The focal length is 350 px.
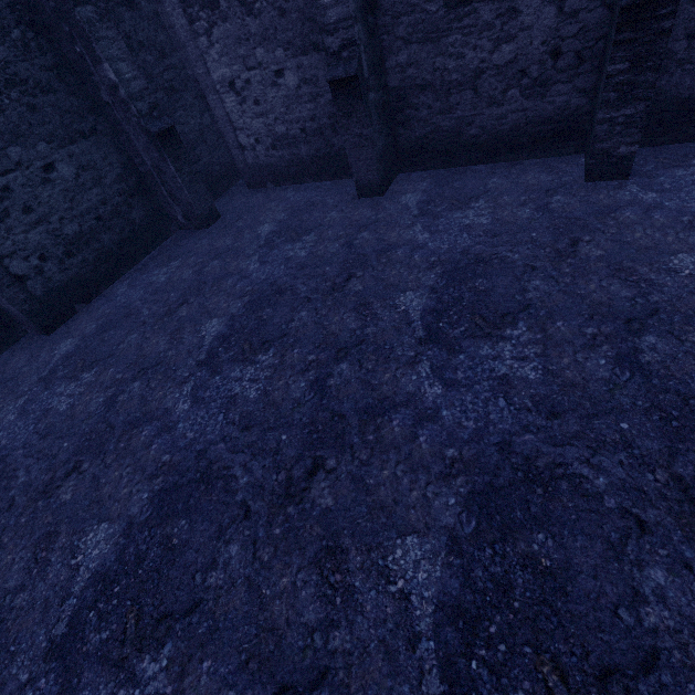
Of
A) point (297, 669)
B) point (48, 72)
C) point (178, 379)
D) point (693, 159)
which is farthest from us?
point (48, 72)

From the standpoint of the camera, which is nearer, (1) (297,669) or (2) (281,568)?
(1) (297,669)

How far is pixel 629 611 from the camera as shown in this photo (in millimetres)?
2348

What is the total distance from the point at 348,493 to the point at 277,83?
8.78m

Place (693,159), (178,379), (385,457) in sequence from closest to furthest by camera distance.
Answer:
(385,457) → (178,379) → (693,159)

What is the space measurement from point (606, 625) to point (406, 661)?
1350 mm

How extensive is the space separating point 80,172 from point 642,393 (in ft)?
33.6

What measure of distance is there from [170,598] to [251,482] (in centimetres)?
115

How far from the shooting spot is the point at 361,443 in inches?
147

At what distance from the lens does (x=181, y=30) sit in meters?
7.93

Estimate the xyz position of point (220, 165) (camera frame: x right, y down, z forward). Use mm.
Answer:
(-3814, -5472, 10611)

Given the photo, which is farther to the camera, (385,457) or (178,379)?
(178,379)

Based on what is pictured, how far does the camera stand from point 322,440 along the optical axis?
3879 millimetres

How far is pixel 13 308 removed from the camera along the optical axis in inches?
269

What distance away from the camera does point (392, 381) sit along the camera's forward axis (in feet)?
13.7

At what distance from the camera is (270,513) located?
136 inches

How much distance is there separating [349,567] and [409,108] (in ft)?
26.7

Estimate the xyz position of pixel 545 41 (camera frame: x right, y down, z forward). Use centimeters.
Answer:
(325, -503, 582)

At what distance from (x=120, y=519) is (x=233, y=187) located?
10.00 metres

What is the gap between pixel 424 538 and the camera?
2.96m

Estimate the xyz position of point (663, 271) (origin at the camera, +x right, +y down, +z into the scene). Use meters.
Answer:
(3.80, -0.92, 4.26)

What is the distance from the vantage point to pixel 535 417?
3430 mm

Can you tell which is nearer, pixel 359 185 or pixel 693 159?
pixel 693 159
